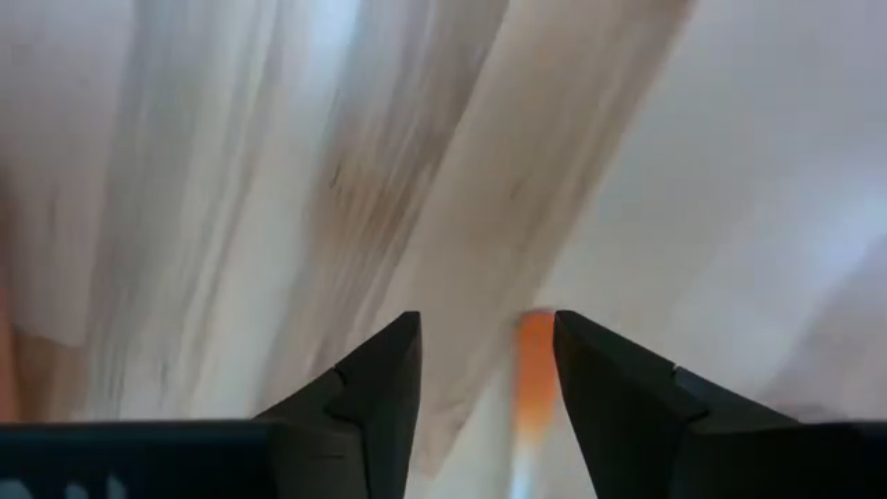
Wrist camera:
Prompt: Left or right: which way must the jaws travel to line up with the orange strip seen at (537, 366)?
Response: right

Prompt: Tell me whether the jaws would still fall short of the orange strip once pushed 0.08 m along their axis. Return a boolean.
Response: False

